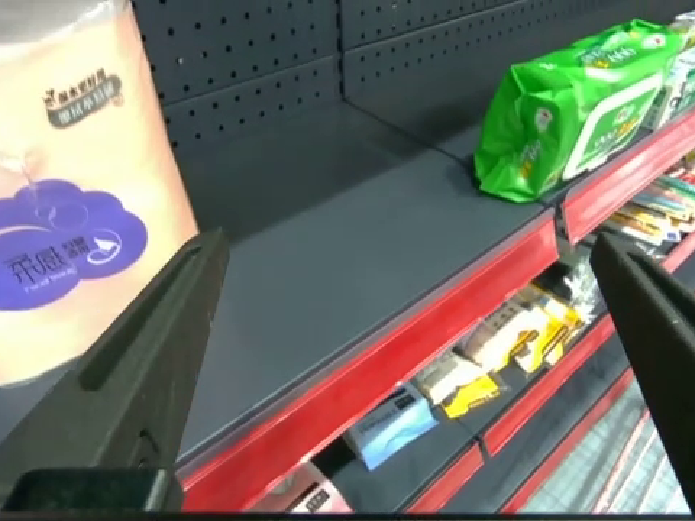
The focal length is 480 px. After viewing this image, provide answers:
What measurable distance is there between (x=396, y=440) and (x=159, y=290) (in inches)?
24.21

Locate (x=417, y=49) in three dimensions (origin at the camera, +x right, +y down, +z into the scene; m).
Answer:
(0.095, -0.283, 0.630)

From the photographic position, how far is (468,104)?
550mm

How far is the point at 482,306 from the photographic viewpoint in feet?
1.184

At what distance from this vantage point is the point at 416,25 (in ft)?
2.008

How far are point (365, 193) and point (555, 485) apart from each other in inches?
38.66

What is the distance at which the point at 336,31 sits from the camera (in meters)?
0.541

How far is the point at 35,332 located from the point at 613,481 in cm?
117.5

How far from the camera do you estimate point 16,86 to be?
0.712 ft

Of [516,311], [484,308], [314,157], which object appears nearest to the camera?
[484,308]

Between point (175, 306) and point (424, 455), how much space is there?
0.640 metres

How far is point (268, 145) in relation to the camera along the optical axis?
505 millimetres

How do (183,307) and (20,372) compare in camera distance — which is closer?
(183,307)

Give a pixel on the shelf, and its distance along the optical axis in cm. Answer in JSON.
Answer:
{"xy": [348, 246], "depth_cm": 37.5}

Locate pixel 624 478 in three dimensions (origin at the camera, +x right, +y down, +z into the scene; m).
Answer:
(0.652, 0.513, 1.054)

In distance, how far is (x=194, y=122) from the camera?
49.1cm

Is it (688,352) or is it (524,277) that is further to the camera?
(524,277)

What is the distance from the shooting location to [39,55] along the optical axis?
21.5 cm
